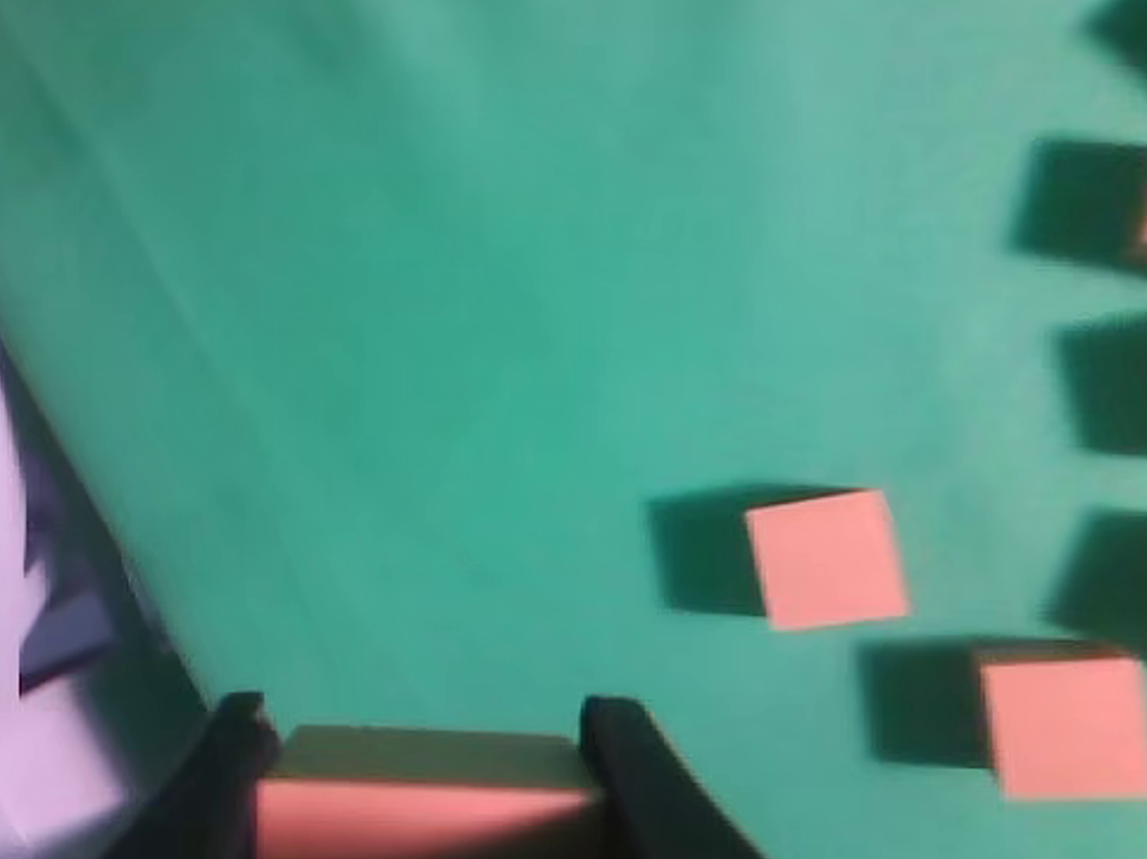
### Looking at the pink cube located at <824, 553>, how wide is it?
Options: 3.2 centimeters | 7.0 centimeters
3.2 centimeters

